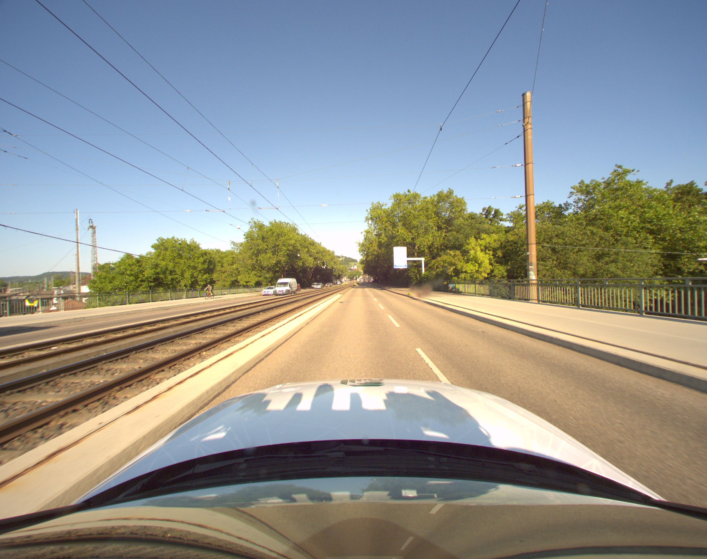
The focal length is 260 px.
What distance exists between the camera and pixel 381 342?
653cm

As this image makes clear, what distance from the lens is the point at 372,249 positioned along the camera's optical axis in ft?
208

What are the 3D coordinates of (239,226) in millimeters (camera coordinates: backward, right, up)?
(-28043, -12559, 5350)

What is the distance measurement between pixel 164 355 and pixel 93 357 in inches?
52.8

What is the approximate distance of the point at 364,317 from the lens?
11.4m

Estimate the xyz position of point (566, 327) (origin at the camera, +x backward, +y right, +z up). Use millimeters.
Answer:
(-7002, 5521, -1306)

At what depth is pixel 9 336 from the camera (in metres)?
10.6

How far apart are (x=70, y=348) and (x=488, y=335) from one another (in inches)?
431

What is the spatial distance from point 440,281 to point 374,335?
1007 inches

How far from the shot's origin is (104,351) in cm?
575

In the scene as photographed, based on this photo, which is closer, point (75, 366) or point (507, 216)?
point (75, 366)

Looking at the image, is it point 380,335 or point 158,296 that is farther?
point 158,296

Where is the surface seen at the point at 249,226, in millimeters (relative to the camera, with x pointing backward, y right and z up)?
(-60902, -25012, 11547)

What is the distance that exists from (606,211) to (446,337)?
2222 centimetres

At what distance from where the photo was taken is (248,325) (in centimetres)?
941

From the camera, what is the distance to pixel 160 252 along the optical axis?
6882cm

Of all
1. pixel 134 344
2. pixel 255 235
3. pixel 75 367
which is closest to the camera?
pixel 75 367

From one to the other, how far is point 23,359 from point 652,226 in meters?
33.7

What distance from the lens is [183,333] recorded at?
7408mm

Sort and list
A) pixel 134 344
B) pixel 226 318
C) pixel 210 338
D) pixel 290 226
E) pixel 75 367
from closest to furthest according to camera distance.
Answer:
pixel 75 367, pixel 134 344, pixel 210 338, pixel 226 318, pixel 290 226

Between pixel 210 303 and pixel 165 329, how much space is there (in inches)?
848

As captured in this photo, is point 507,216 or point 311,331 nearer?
point 311,331

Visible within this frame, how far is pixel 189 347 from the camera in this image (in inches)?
251
